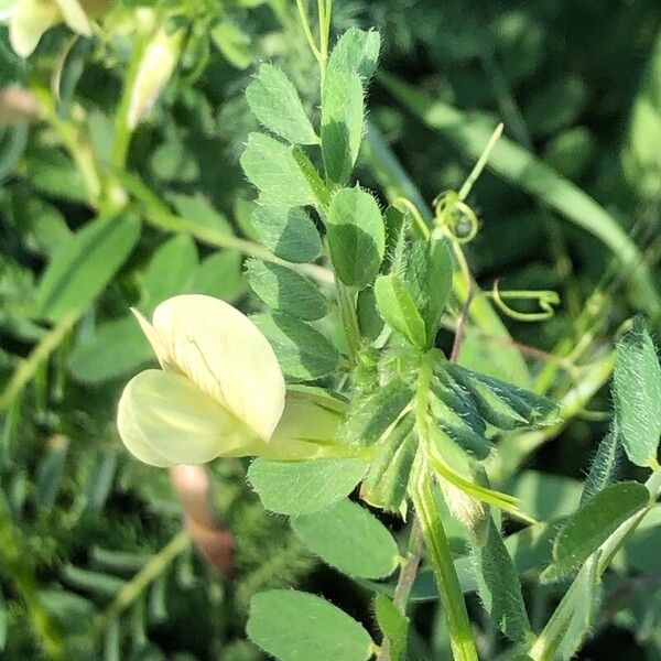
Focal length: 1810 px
What width must the gripper clear to close on the green stem seen at 442,564? Reply in plain English.
Answer:
The true width of the green stem seen at 442,564 is 0.002 m.
If you measured the green leaflet seen at 305,628 with a tape, what would you get along its longest side? Reply in plain English.
Answer:
Lengthwise, the green leaflet seen at 305,628 comes in at around 0.016 m.
How wide is the flower bud seen at 153,74 from the gripper's point of view? Reply in plain English.
Answer:
A grasp on the flower bud seen at 153,74 requires a jaw opening of about 0.005 m.
